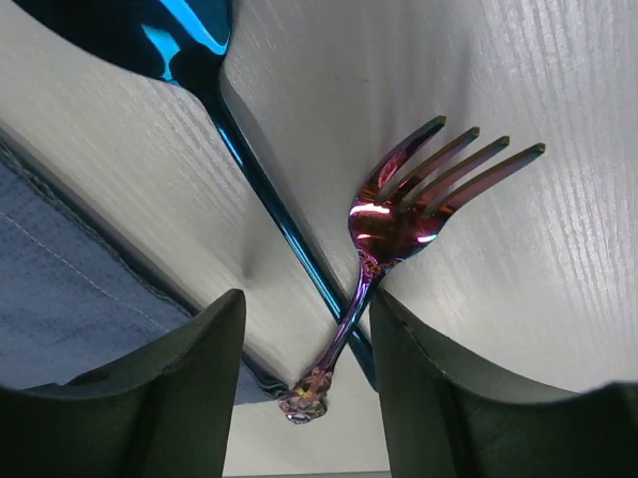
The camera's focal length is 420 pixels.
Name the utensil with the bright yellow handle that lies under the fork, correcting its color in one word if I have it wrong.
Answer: Blue
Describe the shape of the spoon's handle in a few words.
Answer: Long, thin and straight
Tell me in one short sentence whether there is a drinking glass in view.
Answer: No, there is no drinking glass in view.
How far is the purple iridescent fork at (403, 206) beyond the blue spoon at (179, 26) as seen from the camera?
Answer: 0.023m
